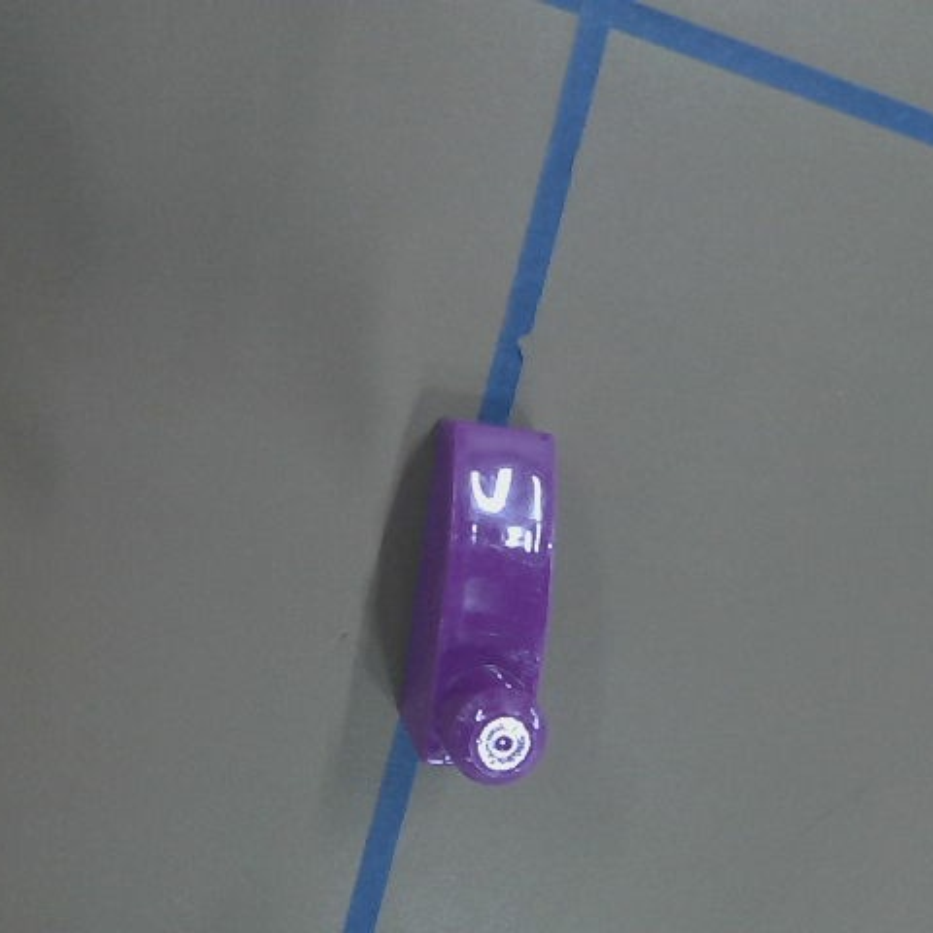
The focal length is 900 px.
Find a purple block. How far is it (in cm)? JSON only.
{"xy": [475, 720], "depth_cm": 23.4}
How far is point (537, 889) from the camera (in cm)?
29.8
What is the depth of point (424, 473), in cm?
27.5
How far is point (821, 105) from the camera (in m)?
0.289
